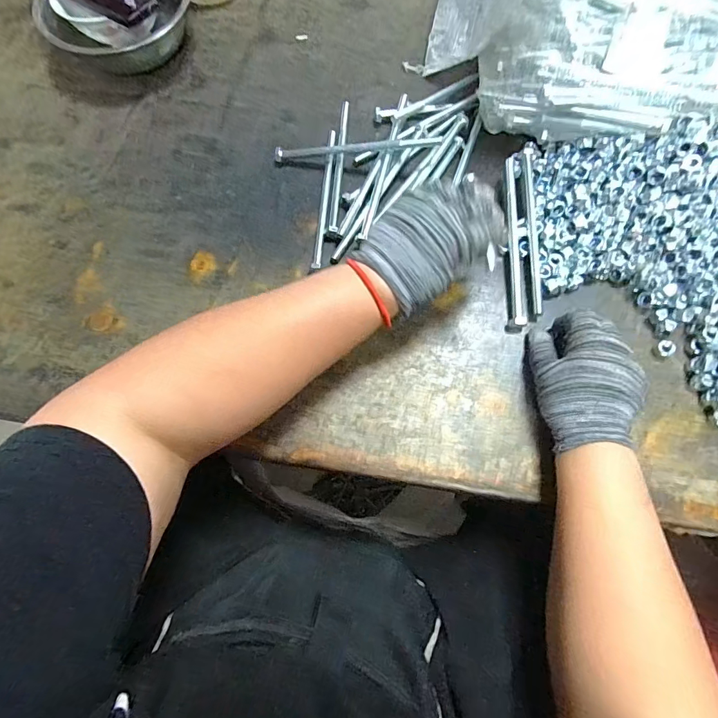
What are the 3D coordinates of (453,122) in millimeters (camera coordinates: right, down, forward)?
(109, -273, 480)

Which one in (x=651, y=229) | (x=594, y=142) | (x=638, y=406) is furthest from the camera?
(x=594, y=142)

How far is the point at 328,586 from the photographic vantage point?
0.398 meters

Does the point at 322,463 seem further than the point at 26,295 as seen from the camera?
No

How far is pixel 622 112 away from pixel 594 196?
0.286ft

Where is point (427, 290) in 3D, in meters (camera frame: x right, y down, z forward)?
(0.055, -0.056, 0.336)

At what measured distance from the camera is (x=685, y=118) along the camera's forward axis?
412 mm

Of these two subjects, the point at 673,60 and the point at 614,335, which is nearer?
the point at 614,335

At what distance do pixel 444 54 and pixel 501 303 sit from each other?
322 mm

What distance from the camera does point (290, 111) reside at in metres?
0.520

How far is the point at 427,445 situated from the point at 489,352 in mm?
112

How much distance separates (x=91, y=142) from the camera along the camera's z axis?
512 millimetres

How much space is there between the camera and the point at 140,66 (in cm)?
53.3

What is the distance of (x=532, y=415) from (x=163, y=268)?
412mm

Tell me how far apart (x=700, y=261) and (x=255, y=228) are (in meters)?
0.447

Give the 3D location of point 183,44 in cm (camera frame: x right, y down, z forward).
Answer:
(-23.3, -41.8, 55.0)

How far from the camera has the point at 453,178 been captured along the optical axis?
0.472 meters

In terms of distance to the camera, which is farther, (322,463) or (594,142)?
(594,142)

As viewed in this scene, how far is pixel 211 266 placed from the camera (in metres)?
0.455

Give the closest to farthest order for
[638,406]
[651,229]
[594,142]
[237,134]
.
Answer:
[638,406] < [651,229] < [594,142] < [237,134]

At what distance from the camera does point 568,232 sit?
43.4cm

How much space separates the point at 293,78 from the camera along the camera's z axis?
533 millimetres

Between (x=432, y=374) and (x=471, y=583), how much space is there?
0.218 metres
